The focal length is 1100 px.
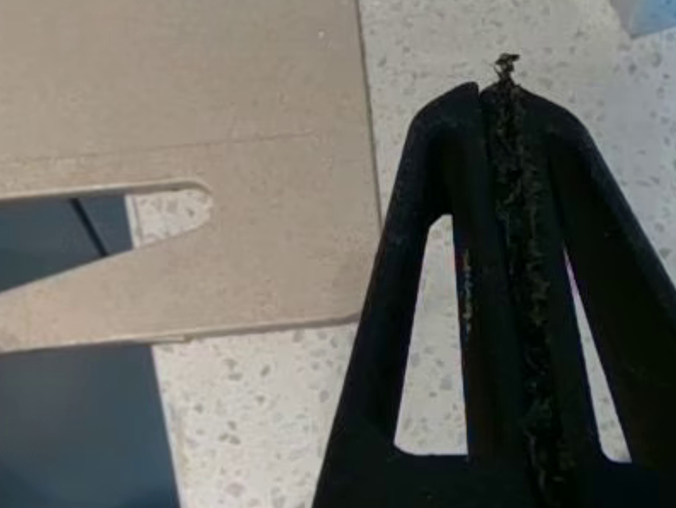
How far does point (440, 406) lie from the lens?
0.309m

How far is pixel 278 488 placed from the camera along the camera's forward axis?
0.307 meters

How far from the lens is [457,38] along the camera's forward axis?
0.361 m

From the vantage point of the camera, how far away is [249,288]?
0.326 m

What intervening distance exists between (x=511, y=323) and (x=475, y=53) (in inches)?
10.71

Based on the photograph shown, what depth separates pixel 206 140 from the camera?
34.6 centimetres

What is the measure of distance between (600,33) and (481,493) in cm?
30.1

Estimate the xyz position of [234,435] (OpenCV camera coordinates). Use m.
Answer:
(-0.028, 0.050, 0.314)

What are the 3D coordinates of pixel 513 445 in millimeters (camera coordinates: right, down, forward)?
(14, 15, 88)

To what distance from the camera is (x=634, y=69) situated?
0.354 meters

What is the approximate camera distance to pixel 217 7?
0.366 metres

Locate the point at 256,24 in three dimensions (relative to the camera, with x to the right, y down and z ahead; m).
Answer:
(-0.027, -0.076, 0.363)

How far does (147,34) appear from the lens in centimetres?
36.3

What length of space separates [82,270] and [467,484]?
0.259 m

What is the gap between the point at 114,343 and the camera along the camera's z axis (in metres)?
0.322
